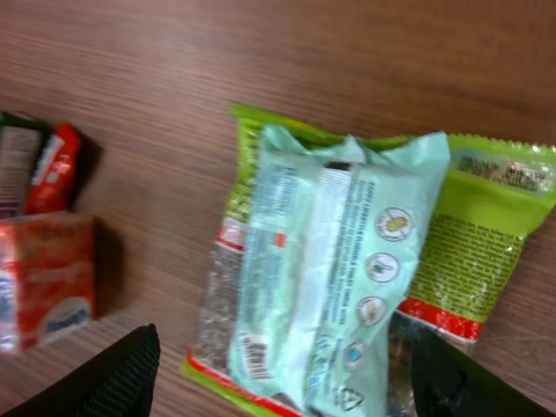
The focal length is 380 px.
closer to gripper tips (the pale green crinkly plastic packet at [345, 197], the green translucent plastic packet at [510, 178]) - the pale green crinkly plastic packet
